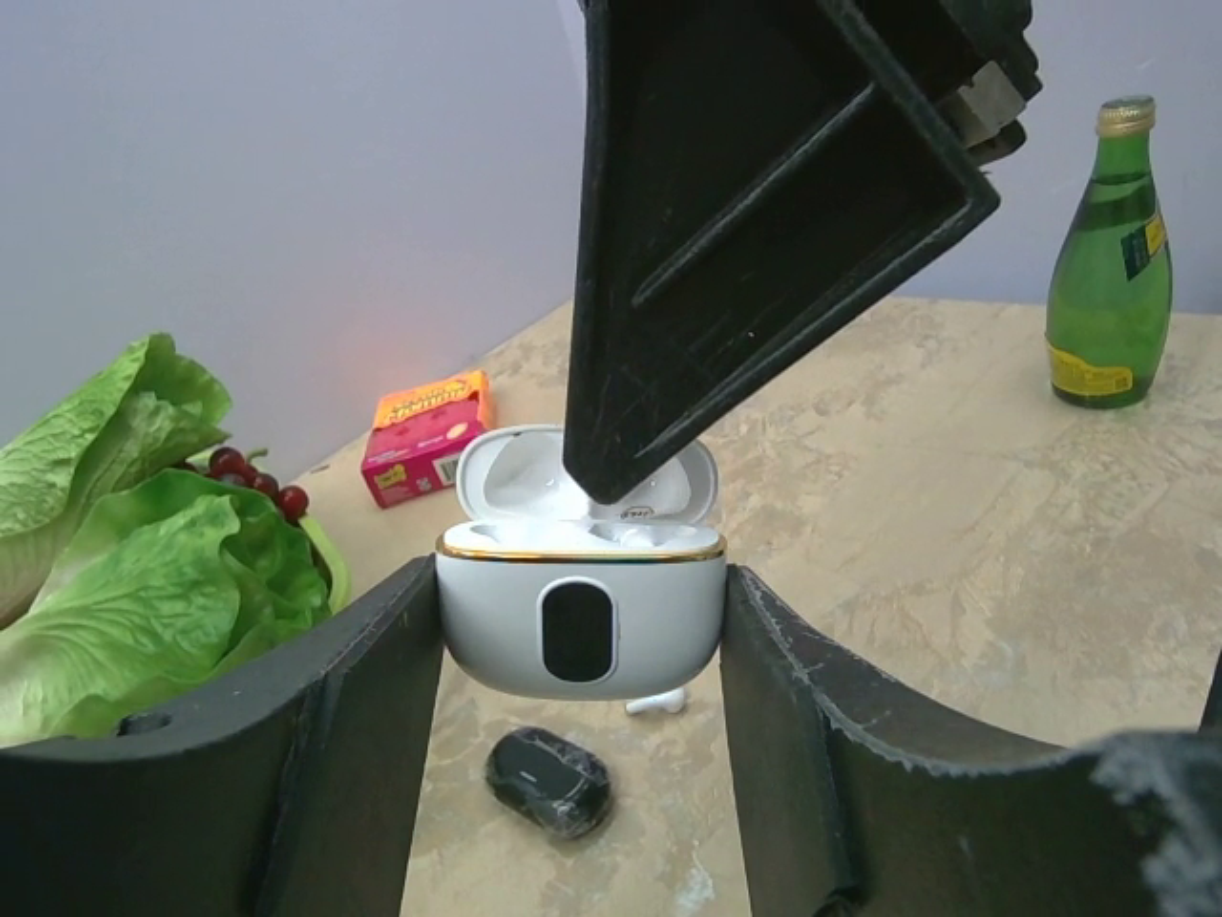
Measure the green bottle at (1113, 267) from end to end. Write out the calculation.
Real size ≈ 18.7 cm
Endpoints: (1096, 408), (1135, 97)
Size in pixels = √((1135 − 1096)² + (408 − 97)²) = 313 px
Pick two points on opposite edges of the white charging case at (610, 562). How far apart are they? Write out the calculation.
Real size ≈ 5.1 cm
Endpoints: (438, 562), (724, 562)
Size in pixels = 724 − 438 = 286 px
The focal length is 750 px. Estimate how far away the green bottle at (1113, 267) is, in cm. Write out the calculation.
Depth = focal length × real size / size in pixels = 750 × 18.7 / 313 = 44.8 cm
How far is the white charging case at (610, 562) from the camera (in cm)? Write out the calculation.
Depth = focal length × real size / size in pixels = 750 × 5.1 / 286 = 13.4 cm
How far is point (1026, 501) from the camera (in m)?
0.44
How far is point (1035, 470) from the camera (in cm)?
46.1
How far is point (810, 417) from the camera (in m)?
0.57
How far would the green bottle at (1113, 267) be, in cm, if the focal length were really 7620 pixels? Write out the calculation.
Depth = focal length × real size / size in pixels = 7620 × 18.7 / 313 = 455.3 cm
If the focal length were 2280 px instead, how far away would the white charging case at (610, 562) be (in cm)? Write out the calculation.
Depth = focal length × real size / size in pixels = 2280 × 5.1 / 286 = 40.7 cm
